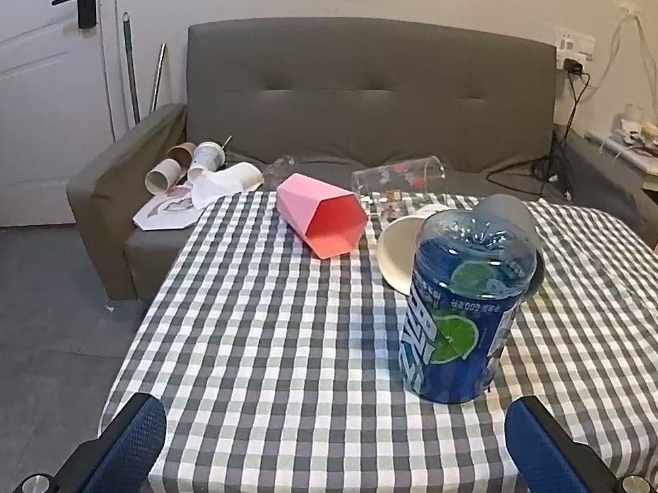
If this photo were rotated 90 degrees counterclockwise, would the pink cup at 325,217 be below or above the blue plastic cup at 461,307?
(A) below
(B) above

(A) below

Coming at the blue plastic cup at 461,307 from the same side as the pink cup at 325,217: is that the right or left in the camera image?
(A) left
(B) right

(A) left

